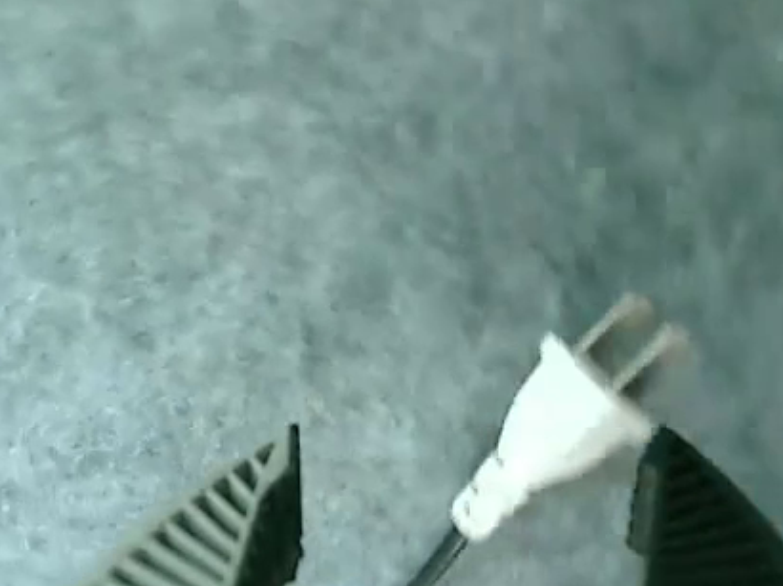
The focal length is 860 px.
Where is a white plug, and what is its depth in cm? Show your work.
Location: (571, 415)
Endpoints: (516, 397), (616, 452)
Apparent span = √((616 - 516)² + (452 - 397)²) = 114 px
Real span ≈ 2.1 cm
Distance from the camera = focal length × real span / apparent span = 860 × 2.1 / 114 = 15.8 cm
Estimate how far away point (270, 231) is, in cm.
16.5
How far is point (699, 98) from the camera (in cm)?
15.4
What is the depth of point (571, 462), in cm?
15.5
